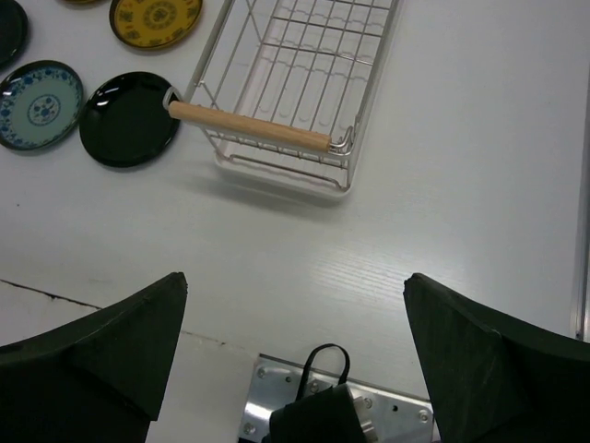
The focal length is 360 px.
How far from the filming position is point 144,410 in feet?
0.35

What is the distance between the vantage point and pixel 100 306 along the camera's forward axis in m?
0.46

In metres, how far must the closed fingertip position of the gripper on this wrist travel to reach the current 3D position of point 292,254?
0.30

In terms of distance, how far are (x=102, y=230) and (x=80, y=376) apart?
0.47 meters

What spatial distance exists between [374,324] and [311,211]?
157 millimetres

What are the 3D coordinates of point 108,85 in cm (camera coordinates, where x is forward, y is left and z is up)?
(52.8, 28.4, 20.7)

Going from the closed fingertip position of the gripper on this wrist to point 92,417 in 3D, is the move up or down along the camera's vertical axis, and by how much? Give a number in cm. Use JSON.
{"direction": "down", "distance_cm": 2.1}

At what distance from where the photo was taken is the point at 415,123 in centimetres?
47.8

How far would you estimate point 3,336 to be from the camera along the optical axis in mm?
462

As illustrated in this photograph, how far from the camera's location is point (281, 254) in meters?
0.46

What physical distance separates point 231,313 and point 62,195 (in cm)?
30.1

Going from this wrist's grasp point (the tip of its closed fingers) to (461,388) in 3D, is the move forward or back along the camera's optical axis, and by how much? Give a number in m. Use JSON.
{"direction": "back", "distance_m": 0.052}

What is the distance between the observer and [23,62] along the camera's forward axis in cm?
56.9

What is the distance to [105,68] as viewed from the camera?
550 millimetres

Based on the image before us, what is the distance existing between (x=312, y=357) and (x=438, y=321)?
1.088 ft

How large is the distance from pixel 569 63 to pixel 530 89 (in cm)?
6.4

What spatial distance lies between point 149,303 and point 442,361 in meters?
0.09

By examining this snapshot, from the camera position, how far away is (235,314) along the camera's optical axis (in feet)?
1.46

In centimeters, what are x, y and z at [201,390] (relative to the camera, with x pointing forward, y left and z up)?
(42.4, 11.8, -19.4)

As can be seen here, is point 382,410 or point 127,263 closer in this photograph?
point 382,410

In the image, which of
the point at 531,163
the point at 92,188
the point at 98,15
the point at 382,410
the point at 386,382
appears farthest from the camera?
the point at 98,15

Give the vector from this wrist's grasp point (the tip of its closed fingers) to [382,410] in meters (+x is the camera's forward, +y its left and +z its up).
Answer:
(0.223, -0.086, -0.168)

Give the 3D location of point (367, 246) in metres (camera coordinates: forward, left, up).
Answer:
(0.446, -0.081, -0.026)

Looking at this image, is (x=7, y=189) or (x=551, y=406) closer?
(x=551, y=406)

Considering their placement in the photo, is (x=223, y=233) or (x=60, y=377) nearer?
(x=60, y=377)

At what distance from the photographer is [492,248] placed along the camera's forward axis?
43.1cm

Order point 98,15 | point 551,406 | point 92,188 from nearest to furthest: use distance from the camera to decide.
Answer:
point 551,406, point 92,188, point 98,15
